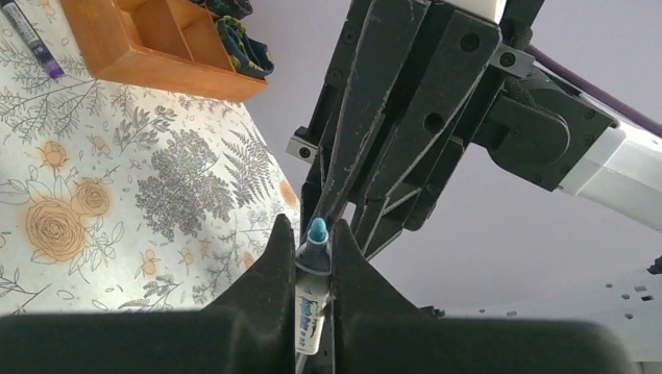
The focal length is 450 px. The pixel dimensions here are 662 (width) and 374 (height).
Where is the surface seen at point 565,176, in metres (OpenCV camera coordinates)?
(0.147, -0.007, 0.280)

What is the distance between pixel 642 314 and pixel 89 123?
0.466m

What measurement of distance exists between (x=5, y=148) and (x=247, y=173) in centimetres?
29.3

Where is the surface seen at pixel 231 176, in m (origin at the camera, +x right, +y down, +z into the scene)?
(-0.114, -0.012, 0.512)

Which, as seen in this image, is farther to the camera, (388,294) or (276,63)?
(276,63)

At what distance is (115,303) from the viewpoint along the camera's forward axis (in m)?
0.303

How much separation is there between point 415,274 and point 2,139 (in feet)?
2.049

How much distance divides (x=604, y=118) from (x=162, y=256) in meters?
0.326

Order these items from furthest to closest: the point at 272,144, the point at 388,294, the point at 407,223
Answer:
the point at 272,144
the point at 407,223
the point at 388,294

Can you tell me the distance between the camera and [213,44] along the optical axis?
1.700 feet

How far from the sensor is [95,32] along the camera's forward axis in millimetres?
364

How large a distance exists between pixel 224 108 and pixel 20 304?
0.362 meters

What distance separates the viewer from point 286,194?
627 mm

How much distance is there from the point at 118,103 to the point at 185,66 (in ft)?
0.243

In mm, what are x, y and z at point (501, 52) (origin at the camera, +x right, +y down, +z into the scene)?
(71, -56, 184)

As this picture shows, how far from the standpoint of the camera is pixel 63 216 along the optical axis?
29.3 cm

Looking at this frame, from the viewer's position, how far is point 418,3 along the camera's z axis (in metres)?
0.167

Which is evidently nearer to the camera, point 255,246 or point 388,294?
point 388,294

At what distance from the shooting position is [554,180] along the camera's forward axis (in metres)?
0.282

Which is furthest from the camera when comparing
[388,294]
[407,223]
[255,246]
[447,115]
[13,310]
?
[255,246]

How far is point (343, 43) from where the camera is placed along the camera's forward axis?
0.629ft

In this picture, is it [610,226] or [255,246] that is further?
[610,226]

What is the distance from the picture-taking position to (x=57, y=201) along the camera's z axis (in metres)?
0.294
